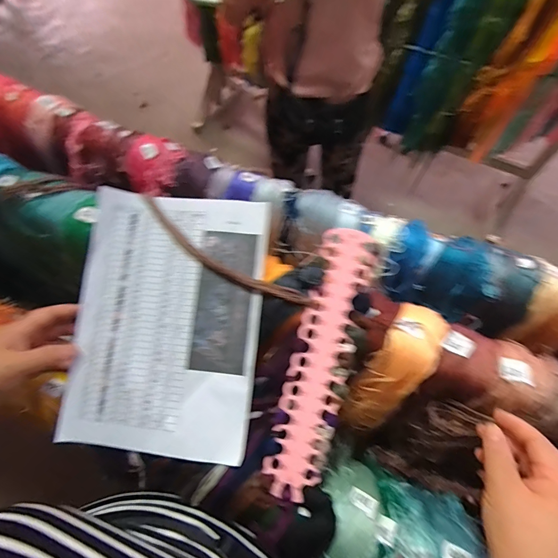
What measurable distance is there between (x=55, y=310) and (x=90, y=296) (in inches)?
1.62

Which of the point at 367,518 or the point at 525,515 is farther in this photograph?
the point at 367,518

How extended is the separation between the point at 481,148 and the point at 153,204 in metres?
1.628

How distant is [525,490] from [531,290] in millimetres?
302

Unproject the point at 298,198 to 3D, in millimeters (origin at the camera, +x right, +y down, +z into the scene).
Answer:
(32, -131, 529)

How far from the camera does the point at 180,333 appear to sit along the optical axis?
0.379 metres

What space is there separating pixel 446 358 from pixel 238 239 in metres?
0.268

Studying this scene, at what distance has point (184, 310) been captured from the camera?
0.382 metres

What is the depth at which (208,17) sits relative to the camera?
1558 millimetres

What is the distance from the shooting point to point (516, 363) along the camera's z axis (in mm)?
348

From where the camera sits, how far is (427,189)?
1862 millimetres

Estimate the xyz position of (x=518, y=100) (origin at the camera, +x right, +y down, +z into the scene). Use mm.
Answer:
(943, -704, 1282)

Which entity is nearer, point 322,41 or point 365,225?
point 365,225

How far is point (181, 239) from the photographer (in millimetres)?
393

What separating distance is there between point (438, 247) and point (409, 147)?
1417 mm

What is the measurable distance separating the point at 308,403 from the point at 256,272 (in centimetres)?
15.6

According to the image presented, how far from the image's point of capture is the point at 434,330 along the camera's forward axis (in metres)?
0.356

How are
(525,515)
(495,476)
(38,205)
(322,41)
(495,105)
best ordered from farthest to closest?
(495,105) > (322,41) > (38,205) > (495,476) > (525,515)

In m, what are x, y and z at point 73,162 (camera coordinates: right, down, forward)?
(-0.370, -0.210, 0.587)

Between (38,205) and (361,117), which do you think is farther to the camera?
(361,117)

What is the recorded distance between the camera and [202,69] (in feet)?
7.481

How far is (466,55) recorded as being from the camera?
48.95 inches

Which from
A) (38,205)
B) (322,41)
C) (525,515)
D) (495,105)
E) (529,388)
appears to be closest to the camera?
(525,515)
